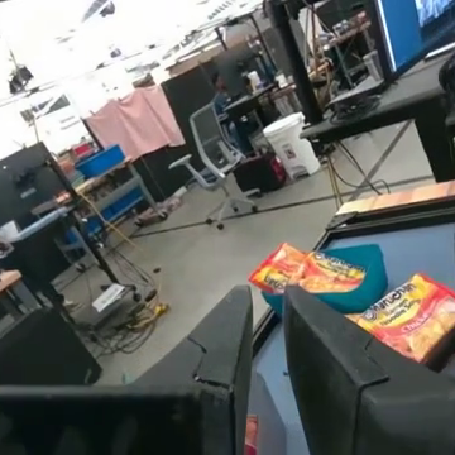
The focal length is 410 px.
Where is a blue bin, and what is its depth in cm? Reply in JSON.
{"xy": [95, 164], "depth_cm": 475.2}
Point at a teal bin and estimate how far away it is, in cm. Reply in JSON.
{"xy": [365, 254], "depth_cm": 67.6}
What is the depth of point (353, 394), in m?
0.06
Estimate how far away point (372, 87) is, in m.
1.30
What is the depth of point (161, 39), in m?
5.55
